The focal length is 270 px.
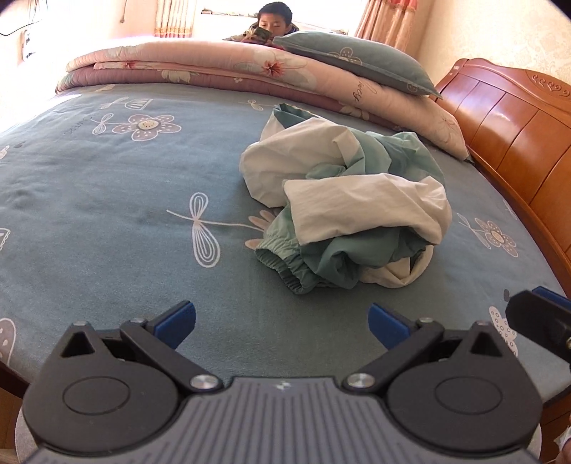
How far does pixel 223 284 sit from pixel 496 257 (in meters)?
0.61

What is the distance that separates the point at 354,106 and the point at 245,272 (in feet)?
2.87

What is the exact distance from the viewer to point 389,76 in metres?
0.86

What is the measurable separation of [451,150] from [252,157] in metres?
0.96

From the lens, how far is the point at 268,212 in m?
0.40

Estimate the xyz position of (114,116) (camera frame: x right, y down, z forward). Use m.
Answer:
(-0.465, -0.341, 0.568)

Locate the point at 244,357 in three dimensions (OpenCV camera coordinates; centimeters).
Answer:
(-3.7, 11.3, 24.0)

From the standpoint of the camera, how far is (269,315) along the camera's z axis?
0.918 feet

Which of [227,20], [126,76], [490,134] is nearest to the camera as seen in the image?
[126,76]

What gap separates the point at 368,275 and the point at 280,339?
13.9cm

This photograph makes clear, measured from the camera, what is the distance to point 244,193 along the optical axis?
0.42m

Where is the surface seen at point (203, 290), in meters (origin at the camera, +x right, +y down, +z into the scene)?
(-0.088, 0.055, 0.284)

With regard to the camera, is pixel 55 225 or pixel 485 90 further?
pixel 485 90

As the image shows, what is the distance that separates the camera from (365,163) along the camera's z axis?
1.015 ft

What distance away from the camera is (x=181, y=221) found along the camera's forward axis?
350 mm

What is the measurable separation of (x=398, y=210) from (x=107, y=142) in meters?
0.57

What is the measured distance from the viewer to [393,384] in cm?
5.7

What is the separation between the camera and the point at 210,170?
45.3cm

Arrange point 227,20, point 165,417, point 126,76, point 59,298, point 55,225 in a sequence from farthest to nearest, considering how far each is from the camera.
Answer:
point 227,20 > point 126,76 > point 55,225 > point 59,298 > point 165,417

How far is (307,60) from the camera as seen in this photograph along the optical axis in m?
0.84

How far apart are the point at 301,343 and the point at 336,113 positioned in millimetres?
923

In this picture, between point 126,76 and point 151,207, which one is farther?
point 126,76
